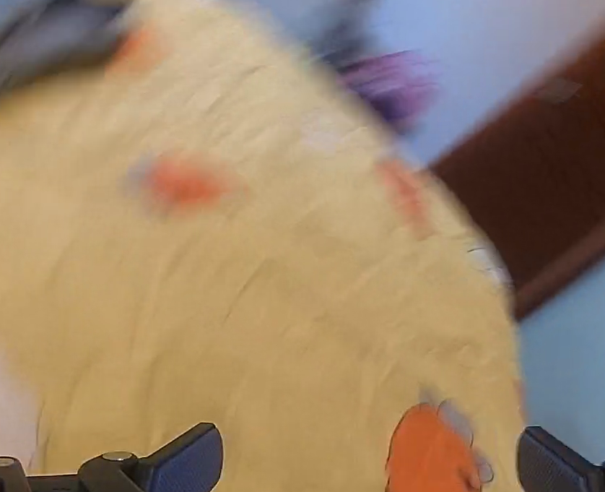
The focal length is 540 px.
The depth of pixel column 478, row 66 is 86.9 inches.
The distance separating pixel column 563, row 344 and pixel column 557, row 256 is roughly 53.3 inches.
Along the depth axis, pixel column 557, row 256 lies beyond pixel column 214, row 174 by 76.2 inches.
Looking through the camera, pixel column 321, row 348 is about 14.5 inches away.
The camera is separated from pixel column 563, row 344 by 45.8 inches.
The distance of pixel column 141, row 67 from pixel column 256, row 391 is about 12.8 inches.
